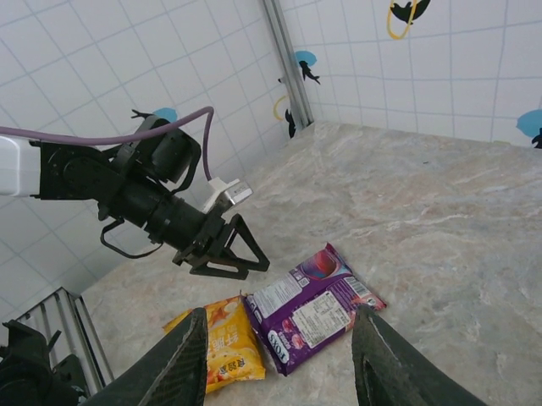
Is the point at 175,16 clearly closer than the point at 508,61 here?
No

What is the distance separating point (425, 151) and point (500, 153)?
0.123 meters

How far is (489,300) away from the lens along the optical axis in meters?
0.374

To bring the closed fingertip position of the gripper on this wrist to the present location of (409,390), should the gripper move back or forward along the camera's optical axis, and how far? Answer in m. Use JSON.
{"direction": "back", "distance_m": 0.038}

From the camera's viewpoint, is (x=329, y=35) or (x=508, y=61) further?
(x=329, y=35)

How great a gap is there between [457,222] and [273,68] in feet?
1.991

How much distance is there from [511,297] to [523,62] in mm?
374

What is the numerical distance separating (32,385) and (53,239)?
1.172ft

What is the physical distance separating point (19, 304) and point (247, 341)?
52.3 centimetres

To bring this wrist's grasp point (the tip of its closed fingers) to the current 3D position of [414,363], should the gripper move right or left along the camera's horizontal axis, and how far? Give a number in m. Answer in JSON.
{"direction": "right", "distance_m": 0.024}

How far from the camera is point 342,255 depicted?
1.651ft

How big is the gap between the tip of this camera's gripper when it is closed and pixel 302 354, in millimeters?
323

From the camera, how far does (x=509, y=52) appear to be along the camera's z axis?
515mm

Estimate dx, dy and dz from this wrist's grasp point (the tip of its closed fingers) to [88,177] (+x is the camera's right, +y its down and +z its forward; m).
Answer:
(-0.189, -0.061, 0.237)

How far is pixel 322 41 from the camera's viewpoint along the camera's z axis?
769 millimetres

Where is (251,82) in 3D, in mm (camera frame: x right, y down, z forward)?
(-59, -307, 837)

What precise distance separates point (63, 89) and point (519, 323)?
2.516 feet

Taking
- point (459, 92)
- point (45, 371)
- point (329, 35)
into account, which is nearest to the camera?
point (45, 371)

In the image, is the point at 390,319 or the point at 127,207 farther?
the point at 390,319

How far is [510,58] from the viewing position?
20.43 inches

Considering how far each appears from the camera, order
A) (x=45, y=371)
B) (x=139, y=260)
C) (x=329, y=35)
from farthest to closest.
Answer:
(x=329, y=35), (x=139, y=260), (x=45, y=371)

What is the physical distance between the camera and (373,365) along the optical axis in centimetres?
7.7

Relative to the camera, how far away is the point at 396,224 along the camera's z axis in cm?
51.4

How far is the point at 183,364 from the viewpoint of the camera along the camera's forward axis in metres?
0.071

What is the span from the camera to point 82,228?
0.679 meters

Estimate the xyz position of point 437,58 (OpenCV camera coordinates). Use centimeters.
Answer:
(29.9, -26.6, 60.2)

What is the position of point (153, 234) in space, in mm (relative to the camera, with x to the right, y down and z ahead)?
(-143, 37, 392)
